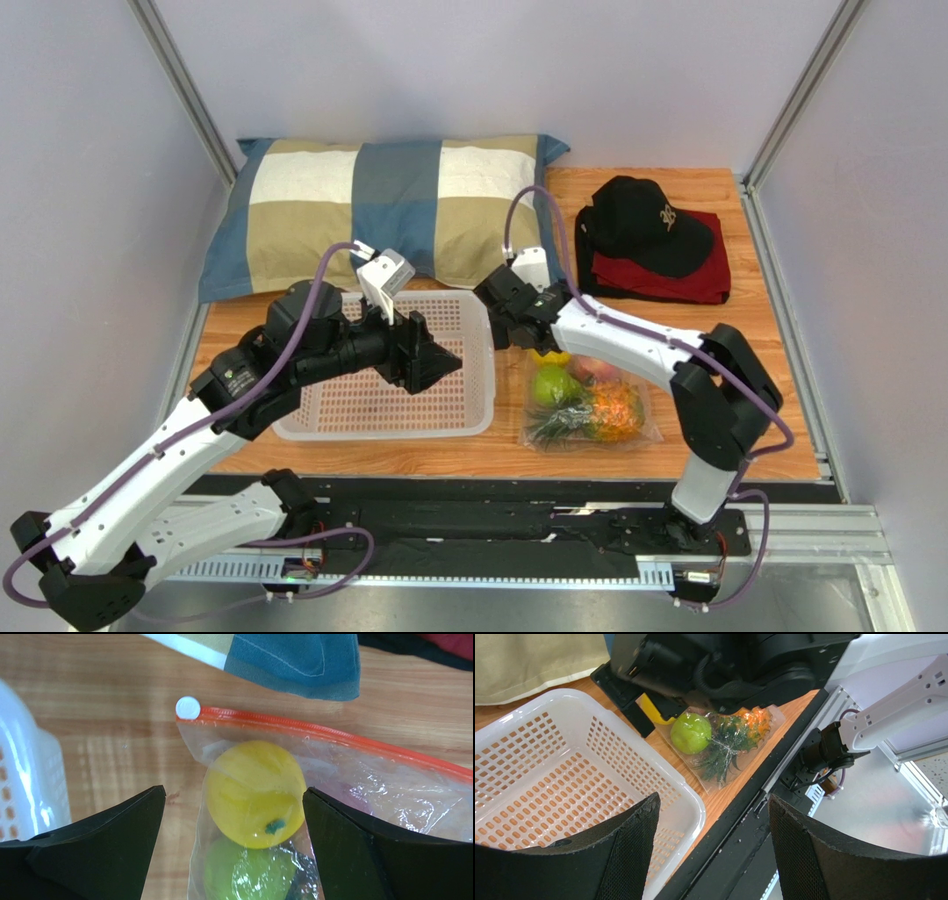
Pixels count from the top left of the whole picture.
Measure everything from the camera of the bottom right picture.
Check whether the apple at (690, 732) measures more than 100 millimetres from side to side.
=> No.
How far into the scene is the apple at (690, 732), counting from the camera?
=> The camera is 16 inches from the apple at (690, 732).
